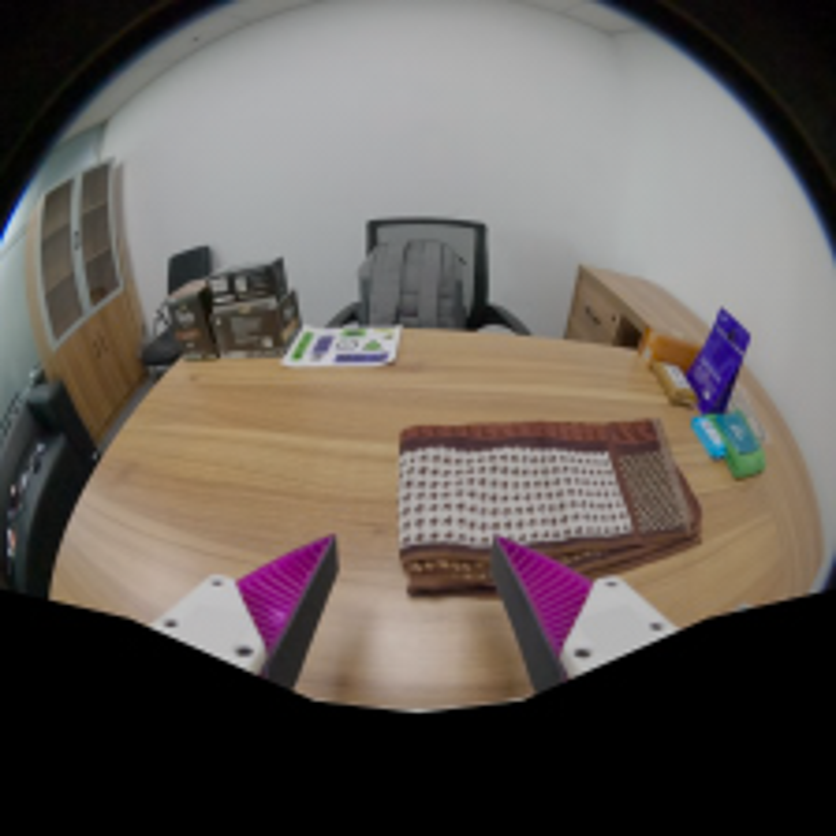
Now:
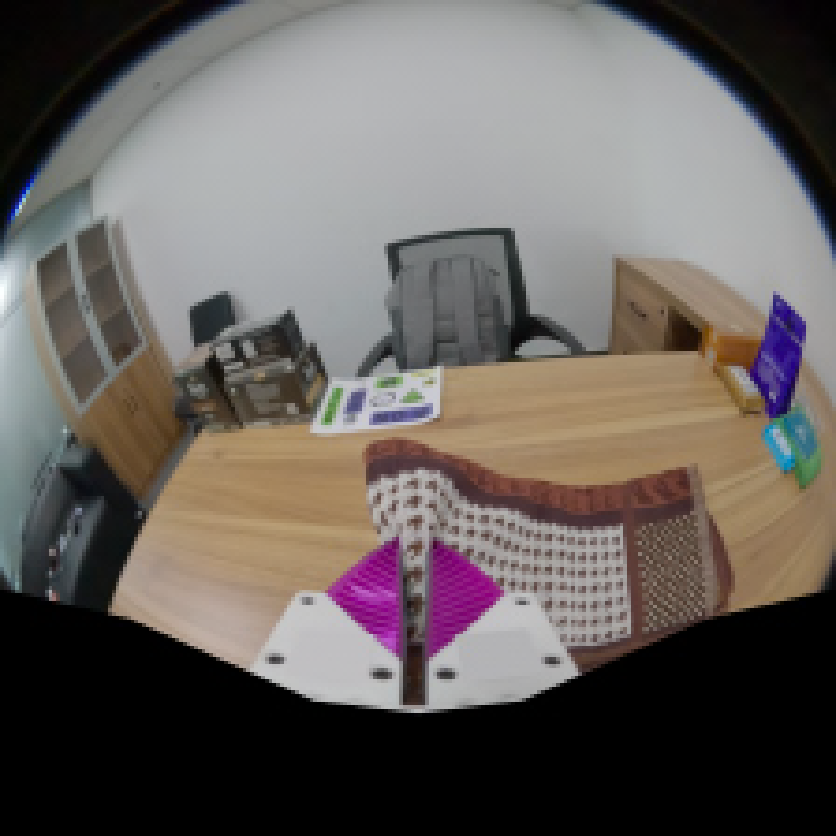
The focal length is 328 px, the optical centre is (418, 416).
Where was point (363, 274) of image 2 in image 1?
[340, 246]
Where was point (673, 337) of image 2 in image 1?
[620, 342]
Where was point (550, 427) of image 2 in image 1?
[486, 381]
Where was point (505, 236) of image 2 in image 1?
[478, 231]
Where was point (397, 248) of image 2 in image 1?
[377, 225]
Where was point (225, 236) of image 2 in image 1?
[218, 193]
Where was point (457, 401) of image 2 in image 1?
[410, 353]
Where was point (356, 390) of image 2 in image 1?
[324, 335]
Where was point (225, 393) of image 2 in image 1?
[210, 324]
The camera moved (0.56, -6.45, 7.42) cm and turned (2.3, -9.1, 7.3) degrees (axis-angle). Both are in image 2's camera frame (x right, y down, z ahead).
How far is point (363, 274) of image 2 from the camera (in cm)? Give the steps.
In image 1: (340, 246)
Lens distortion: too large to triangulate
Depth by eye ≈ 148.0 cm
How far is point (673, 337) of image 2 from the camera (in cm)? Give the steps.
In image 1: (620, 342)
Lens distortion: too large to triangulate
Depth by eye ≈ 73.1 cm
